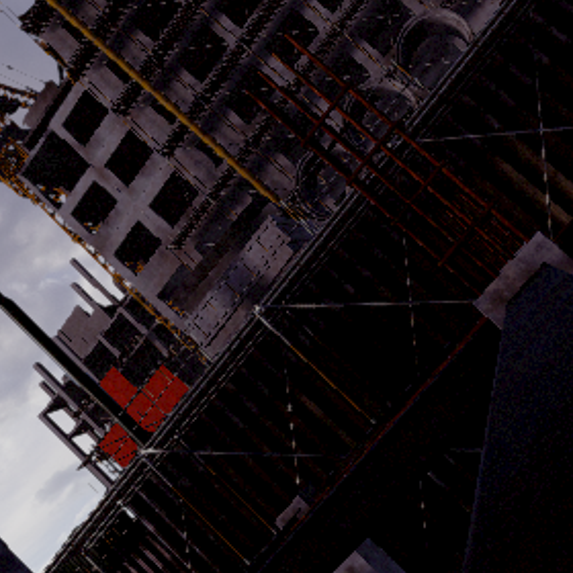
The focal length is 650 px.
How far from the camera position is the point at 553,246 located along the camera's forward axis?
3797mm

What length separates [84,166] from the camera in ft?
165

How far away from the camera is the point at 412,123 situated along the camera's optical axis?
478 inches

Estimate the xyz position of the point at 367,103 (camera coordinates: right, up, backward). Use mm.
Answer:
(535, 1173, -4205)

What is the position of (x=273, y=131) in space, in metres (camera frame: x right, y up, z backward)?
(-0.61, 9.14, -39.54)

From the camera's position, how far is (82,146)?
4395 cm

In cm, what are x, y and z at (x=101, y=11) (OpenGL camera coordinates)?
(-1127, 1710, -4294)

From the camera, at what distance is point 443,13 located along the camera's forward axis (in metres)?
13.5

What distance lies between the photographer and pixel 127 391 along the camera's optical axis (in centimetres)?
6976

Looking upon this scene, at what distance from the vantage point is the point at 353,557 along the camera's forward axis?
9.58 meters

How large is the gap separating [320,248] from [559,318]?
12150 millimetres

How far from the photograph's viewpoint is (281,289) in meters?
12.7

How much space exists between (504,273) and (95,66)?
43.8 metres

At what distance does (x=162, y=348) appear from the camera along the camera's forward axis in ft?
231

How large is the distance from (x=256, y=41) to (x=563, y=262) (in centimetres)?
3843

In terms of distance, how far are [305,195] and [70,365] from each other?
24.6ft
